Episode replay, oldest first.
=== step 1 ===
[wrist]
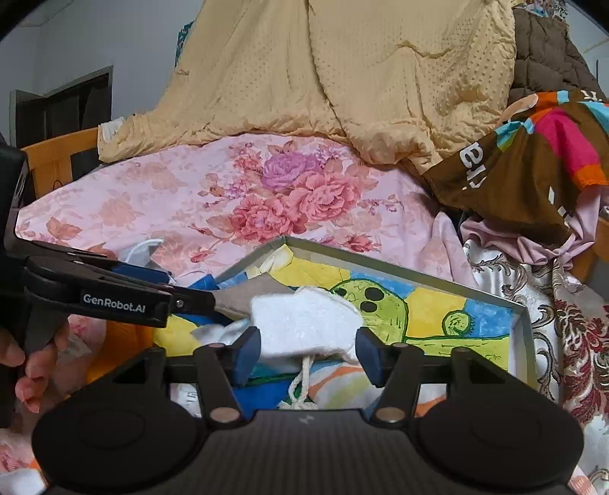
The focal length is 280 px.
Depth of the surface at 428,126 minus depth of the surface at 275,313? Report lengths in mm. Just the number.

404

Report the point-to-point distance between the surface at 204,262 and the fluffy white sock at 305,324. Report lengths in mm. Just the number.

237

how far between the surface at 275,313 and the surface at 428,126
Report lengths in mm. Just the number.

655

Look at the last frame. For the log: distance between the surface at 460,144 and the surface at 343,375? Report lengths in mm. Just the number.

545

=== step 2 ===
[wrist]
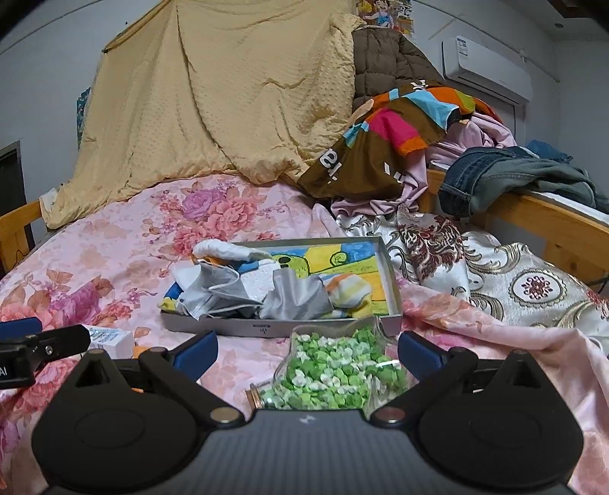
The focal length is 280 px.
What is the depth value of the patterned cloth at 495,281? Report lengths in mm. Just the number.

324

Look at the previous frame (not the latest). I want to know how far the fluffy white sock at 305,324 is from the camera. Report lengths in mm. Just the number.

216

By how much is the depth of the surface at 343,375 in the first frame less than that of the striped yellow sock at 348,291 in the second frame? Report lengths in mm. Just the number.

162

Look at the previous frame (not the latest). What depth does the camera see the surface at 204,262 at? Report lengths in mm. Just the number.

395

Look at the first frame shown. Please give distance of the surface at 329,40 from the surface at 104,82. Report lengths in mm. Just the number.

1303

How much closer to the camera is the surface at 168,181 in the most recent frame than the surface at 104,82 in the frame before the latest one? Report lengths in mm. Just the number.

234

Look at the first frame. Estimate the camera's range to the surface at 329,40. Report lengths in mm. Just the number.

677

